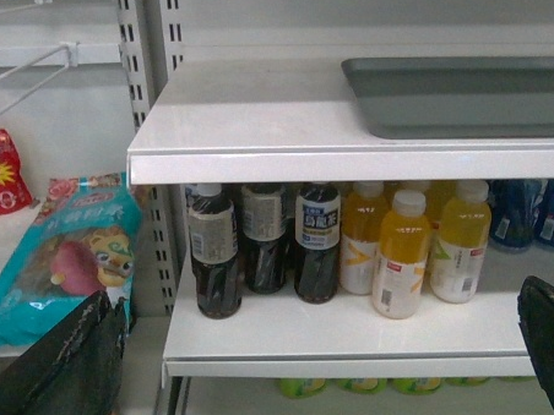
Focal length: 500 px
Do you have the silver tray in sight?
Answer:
yes
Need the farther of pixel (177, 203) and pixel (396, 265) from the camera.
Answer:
pixel (177, 203)
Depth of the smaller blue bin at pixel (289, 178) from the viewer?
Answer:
I can't see the smaller blue bin here.
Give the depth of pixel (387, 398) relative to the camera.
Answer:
884 mm
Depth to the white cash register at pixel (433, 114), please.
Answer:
I can't answer that: there isn't a white cash register in the photo.
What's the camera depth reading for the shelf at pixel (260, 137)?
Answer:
519 mm
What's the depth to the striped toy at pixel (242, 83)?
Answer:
I can't tell, because I don't see any striped toy.
